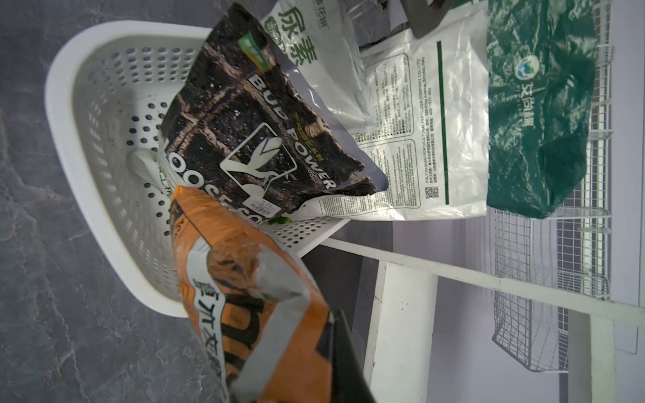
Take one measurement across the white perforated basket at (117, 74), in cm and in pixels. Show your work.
True span: about 16.7 cm
Edge pixels: (110, 263), (130, 21)
Span in the image = sqrt((130 - 110)^2 + (263 - 21)^2) = 243 px
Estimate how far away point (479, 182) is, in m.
0.238
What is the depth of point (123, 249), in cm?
16.3
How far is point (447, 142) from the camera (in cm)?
23.5
